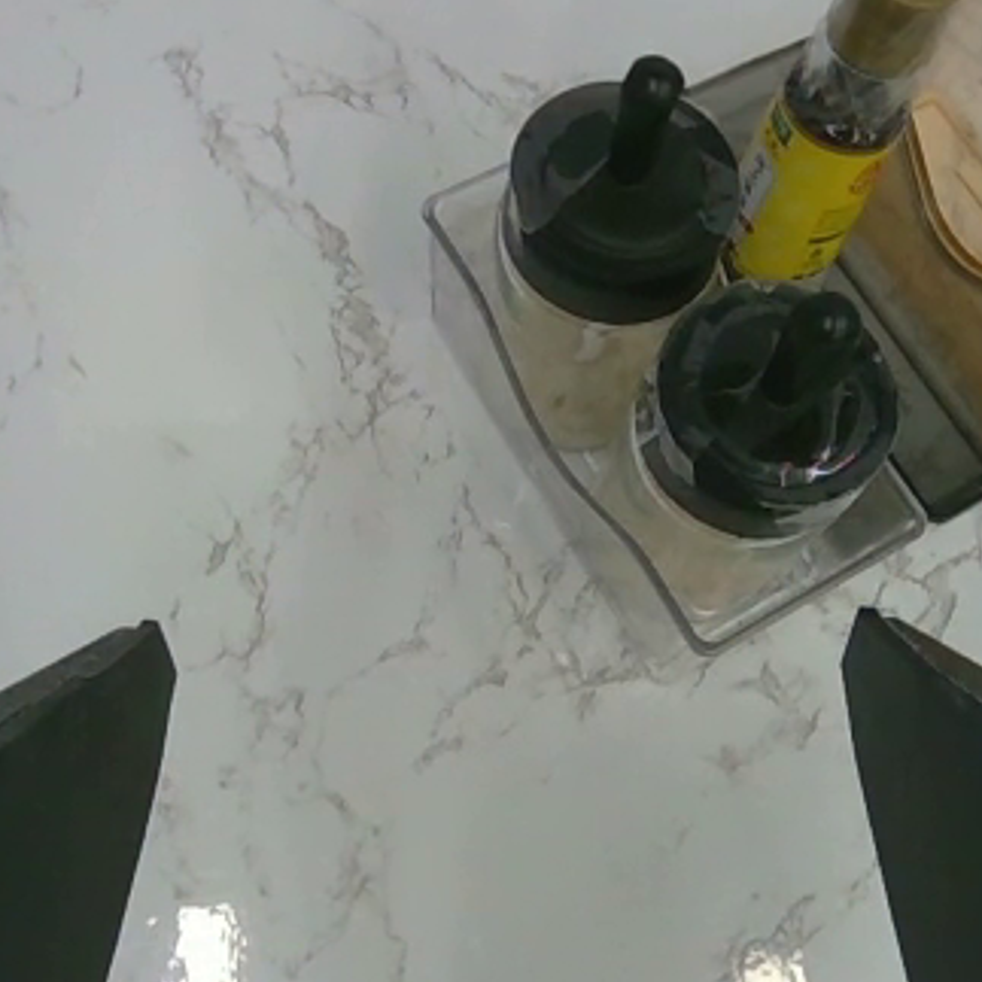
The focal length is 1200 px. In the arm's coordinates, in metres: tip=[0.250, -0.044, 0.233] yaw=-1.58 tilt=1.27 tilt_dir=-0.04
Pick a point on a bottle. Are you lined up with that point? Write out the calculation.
Bottle: pixel (840, 110)
Where the gripper would land if lowered vertically: (434, 847)
Error right in the image ~ 0.101 m
Error up in the image ~ 0.180 m
Image right, in the arm's axes = (cos(yaw), sin(yaw)) = (cos(-1.58), sin(-1.58)) = (-0.009, -1.000)
Image up, in the arm's axes = (-sin(yaw), cos(yaw)) = (1.000, -0.009)
Move = error right * image right + error up * image up = 0.101 * (-0.009, -1.000) + 0.180 * (1.000, -0.009) = (0.179, -0.103) m
New position = tip + move = (0.250, -0.044) + (0.179, -0.103) = (0.429, -0.147) m
Distance to move = sqrt(0.179**2 + (-0.103)**2) = 0.207 m
Lined up (within 0.02 m)? 0.207 >= 0.02, so no
